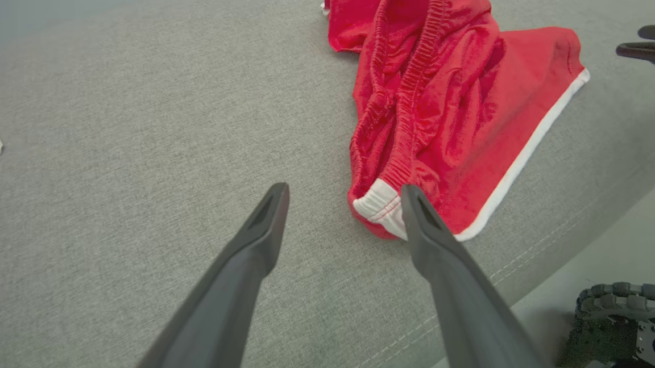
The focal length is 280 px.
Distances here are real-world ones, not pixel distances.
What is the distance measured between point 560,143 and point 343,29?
0.720ft

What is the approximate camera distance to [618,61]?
0.284m

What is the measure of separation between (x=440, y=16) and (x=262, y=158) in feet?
0.541

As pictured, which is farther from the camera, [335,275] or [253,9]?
[253,9]

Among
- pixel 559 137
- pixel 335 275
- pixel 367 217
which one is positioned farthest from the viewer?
pixel 559 137

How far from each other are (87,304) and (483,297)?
209mm

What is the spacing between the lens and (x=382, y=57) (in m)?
0.211

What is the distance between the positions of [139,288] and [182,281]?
0.026 meters

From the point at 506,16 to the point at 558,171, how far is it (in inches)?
8.15

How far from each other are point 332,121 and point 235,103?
0.083 m

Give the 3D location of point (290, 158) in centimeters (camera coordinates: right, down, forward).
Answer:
(-2.7, -2.0, 20.8)

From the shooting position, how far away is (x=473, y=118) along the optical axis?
19.1cm

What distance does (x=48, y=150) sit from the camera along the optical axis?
0.212 metres

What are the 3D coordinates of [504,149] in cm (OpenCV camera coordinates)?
(14.1, -2.8, 21.4)

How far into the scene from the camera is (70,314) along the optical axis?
161 mm

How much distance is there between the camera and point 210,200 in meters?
0.192

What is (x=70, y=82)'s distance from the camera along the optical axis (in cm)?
25.2

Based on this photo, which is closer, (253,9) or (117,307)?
(117,307)

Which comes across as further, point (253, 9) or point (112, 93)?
point (253, 9)

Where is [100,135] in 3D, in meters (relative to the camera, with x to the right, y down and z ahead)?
(-0.179, -0.039, 0.218)

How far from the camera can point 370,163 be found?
183mm

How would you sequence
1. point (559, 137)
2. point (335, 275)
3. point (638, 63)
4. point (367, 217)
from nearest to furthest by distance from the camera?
point (367, 217) → point (335, 275) → point (559, 137) → point (638, 63)

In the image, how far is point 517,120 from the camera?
22.1 cm
